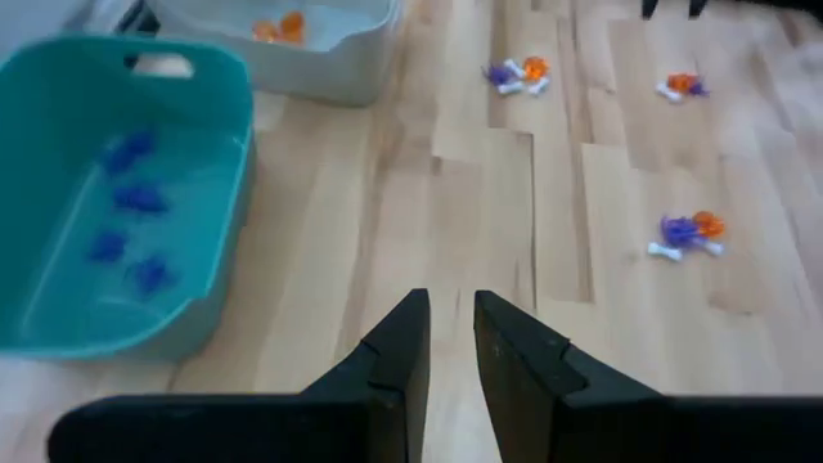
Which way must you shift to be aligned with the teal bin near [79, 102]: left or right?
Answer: left
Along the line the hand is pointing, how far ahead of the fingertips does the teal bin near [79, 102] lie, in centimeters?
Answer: 21 centimeters
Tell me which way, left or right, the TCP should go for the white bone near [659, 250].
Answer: right
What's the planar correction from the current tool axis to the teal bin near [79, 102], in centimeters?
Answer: 25 centimeters to the left / 4 centimeters up
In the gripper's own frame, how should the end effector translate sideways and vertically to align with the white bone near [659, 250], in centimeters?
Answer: 18 centimeters to the right / 7 centimeters down
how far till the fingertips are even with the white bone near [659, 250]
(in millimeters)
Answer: 202 millimeters
